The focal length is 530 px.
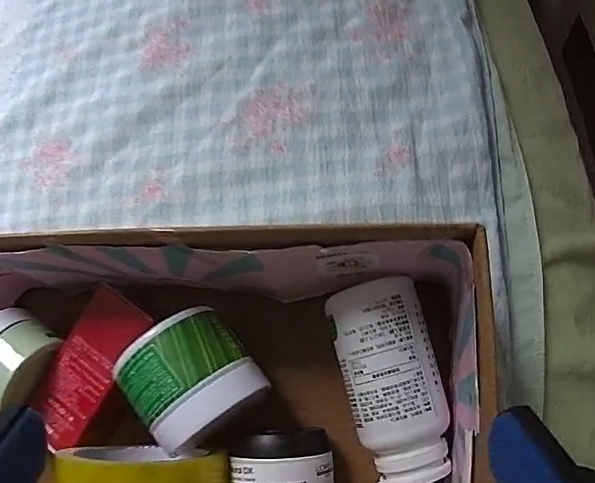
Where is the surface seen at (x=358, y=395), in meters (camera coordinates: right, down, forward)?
(0.031, 0.075, 0.250)

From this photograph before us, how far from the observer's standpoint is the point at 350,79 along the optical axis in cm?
34.5

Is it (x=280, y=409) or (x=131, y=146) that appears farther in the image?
(x=131, y=146)

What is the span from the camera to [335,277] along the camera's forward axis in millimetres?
266

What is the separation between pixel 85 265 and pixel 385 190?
180 millimetres

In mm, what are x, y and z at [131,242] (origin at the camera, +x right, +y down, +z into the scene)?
(-76, 0, 235)

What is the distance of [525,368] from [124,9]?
399 mm

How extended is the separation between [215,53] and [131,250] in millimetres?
187

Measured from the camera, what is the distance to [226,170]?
0.34 metres

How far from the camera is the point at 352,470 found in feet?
0.89

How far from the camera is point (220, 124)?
34.9cm

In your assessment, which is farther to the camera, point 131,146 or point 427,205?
point 131,146

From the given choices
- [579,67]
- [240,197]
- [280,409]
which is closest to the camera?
[280,409]

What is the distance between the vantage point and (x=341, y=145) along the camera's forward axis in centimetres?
33.1

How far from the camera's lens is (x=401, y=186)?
12.39 inches

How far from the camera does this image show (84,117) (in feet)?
1.21

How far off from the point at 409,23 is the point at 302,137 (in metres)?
0.12

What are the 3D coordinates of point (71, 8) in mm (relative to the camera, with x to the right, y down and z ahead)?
(-198, -210, 407)

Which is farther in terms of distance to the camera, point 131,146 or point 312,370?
point 131,146

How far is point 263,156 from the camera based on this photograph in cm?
33.7

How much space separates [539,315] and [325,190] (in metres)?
0.15

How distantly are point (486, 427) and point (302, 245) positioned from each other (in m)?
0.11

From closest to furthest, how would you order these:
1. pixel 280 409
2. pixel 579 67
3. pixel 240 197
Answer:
1. pixel 280 409
2. pixel 240 197
3. pixel 579 67
